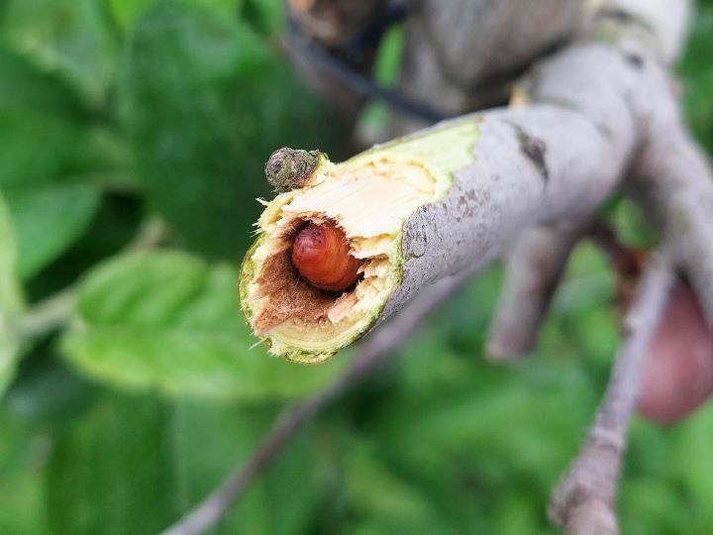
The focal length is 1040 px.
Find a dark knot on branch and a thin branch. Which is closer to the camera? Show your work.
Dark knot on branch: pixel (291, 167), depth ≈ 11.3 cm
Thin branch: pixel (611, 419), depth ≈ 14.6 cm
Comparison: 11.3 < 14.6
Closer to the camera: dark knot on branch
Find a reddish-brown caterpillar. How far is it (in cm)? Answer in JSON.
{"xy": [325, 258], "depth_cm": 11.5}
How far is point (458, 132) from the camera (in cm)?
12.8
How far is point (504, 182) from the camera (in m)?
0.127
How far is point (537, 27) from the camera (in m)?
0.196
